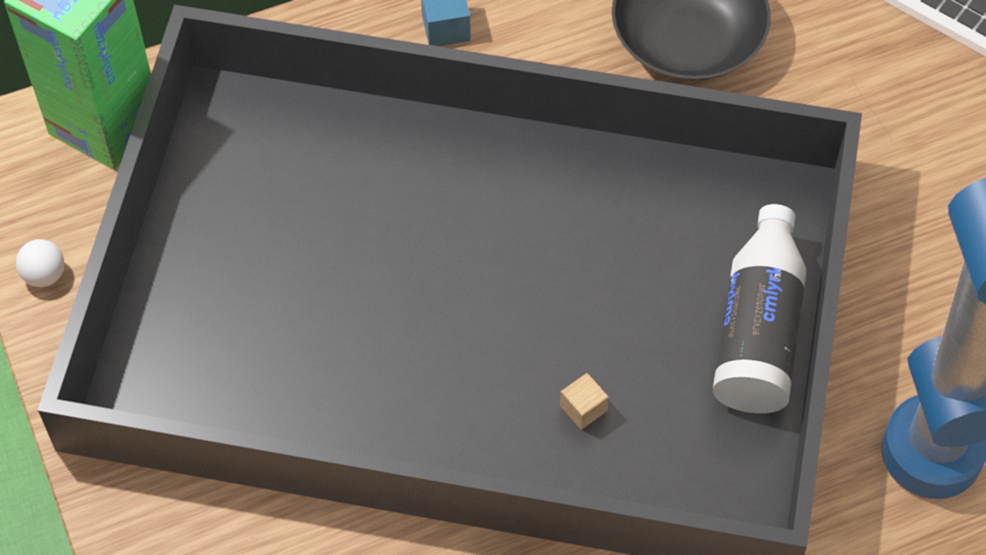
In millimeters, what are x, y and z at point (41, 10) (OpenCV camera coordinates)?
(-361, -213, 1659)

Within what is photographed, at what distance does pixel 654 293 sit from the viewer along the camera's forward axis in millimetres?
1746

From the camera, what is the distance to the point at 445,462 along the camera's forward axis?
1.669 meters

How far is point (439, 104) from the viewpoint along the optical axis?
184.1 cm

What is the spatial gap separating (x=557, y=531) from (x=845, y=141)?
1.355 feet

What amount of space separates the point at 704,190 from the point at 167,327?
47.4 centimetres

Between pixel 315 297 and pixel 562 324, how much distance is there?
0.209 metres

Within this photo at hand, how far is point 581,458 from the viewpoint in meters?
1.670

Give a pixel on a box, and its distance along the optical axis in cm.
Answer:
(84, 70), 168.2 cm

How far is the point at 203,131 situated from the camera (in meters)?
1.828

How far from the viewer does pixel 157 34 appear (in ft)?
7.207

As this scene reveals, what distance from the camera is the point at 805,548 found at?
155.7cm

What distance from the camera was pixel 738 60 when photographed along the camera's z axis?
72.72 inches

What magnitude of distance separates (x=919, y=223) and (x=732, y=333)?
22.8cm

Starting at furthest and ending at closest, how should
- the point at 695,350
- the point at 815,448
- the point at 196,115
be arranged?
the point at 196,115 → the point at 695,350 → the point at 815,448

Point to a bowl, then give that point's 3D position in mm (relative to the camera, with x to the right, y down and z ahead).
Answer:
(692, 35), at (180, -219, 1879)

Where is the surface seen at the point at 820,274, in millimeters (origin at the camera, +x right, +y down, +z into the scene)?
(277, -2, 1755)

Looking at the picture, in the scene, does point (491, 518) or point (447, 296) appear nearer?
point (491, 518)

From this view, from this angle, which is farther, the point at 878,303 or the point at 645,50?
the point at 645,50
